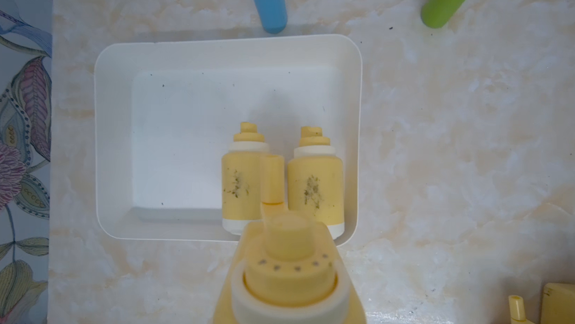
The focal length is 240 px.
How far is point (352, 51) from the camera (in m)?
0.221
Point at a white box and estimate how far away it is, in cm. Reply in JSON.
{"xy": [178, 94], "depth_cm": 27.5}
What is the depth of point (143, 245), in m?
0.289
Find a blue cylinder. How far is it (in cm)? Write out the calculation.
Location: (274, 5)
Opposite edges: (258, 13), (286, 8)
Size in pixels = √((286 − 258)² + (13 − 8)²) = 28 px
Physical size ≈ 2.8 cm
Distance = focal length × physical size / size in pixels = 240 × 2.8 / 28 = 24.0 cm
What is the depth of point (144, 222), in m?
0.283
